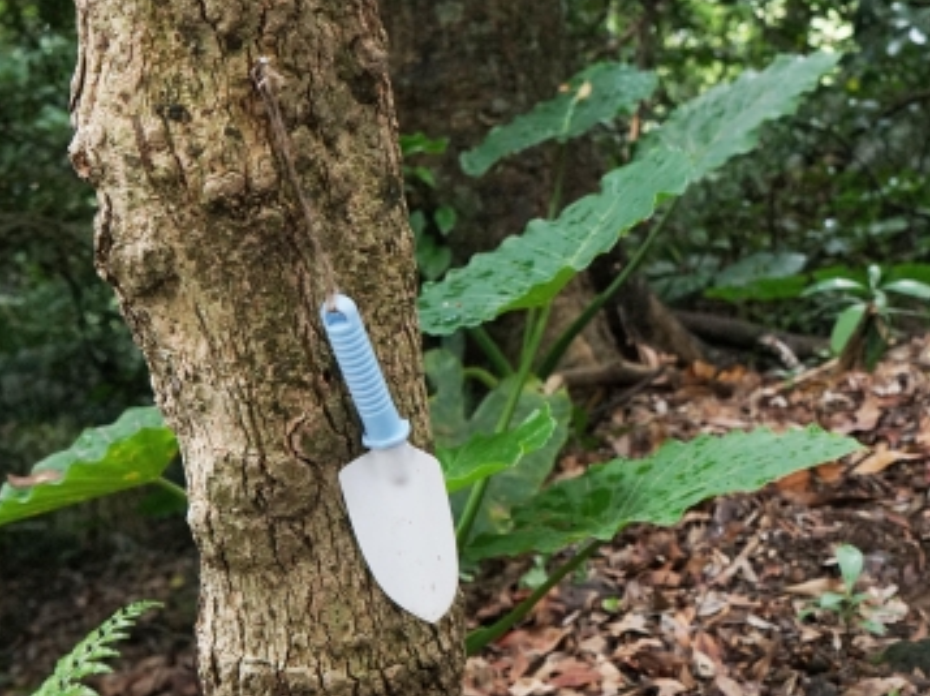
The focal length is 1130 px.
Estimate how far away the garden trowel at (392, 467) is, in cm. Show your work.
Edges: (341, 294), (432, 624)
True span: about 32.7 cm
Apparent span = sqrt((432 - 341)^2 + (624 - 294)^2) = 342 px
Distance = focal length * true span / apparent span = 1130 * 32.7 / 342 = 108.0 cm
